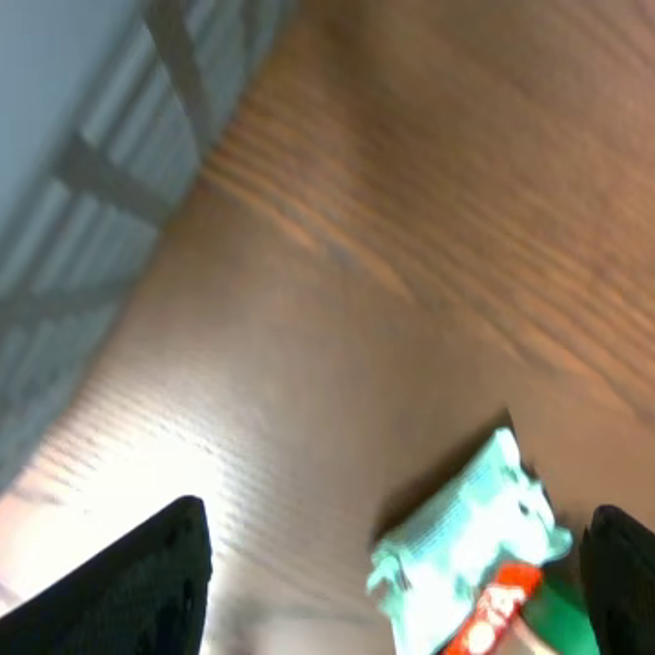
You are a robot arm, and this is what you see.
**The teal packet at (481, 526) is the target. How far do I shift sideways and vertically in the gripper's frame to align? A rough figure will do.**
Right: 5cm; down: 18cm.

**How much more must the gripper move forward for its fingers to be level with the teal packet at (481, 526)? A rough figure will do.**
18cm.

